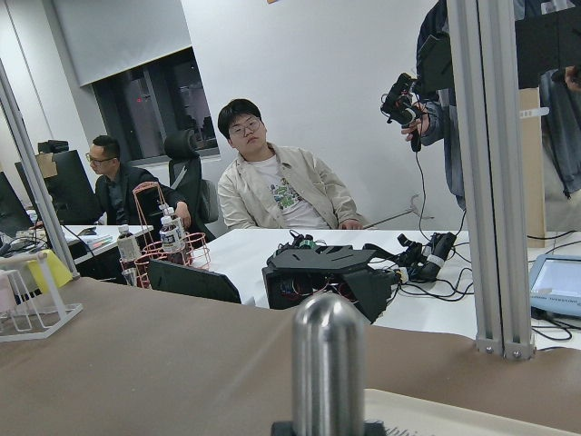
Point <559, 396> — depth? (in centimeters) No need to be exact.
48 centimeters.

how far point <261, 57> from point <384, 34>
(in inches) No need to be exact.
33 inches.

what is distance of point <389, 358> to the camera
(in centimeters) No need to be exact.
61 centimeters.

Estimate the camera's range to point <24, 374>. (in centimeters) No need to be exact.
78 centimeters.

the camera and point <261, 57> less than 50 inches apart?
No.

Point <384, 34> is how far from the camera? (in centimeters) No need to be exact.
232 centimeters.

